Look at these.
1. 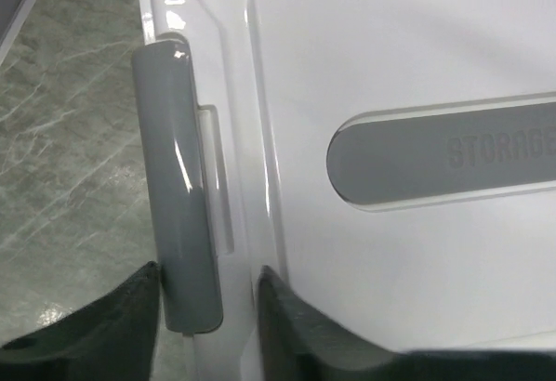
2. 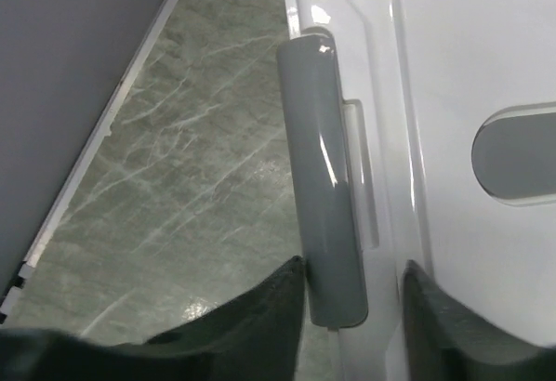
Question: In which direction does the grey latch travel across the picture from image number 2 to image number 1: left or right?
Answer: Left.

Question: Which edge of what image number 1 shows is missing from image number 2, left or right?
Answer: Right.

